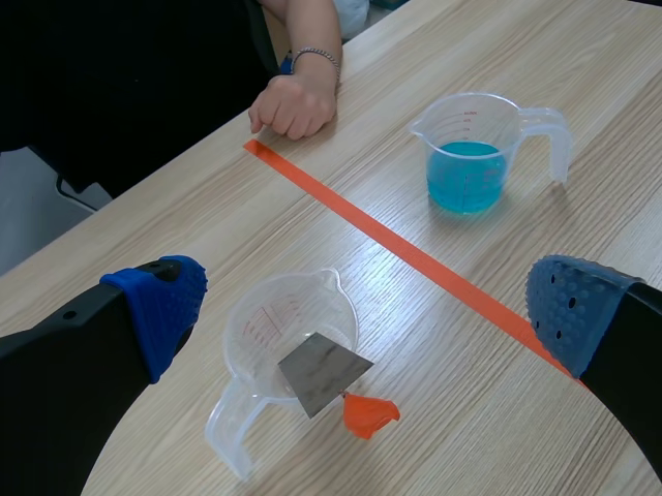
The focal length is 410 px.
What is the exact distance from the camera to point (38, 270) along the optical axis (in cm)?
47.3

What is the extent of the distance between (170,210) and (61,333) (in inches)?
17.98

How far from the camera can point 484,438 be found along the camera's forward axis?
11.65 inches

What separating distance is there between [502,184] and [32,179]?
2.513 ft

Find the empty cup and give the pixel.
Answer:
(290, 332)

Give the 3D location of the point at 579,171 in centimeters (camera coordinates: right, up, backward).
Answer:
(25.6, 8.9, -42.0)

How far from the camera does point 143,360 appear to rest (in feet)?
0.300

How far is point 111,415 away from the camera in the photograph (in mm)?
81

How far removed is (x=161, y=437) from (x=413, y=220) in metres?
0.306

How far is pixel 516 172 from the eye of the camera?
1.420 ft

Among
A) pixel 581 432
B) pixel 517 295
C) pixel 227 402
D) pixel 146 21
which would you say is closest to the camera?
pixel 227 402

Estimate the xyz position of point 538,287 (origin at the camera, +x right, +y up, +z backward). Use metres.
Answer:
(0.052, -0.008, -0.103)

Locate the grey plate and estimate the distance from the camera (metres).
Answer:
(323,371), 0.259 metres

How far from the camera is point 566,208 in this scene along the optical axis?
0.397 meters

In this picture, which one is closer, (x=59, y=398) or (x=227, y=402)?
(x=59, y=398)

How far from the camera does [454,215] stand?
415 mm

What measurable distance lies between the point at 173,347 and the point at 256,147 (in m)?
0.465

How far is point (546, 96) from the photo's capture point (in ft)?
1.620

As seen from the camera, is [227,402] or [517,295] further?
[517,295]
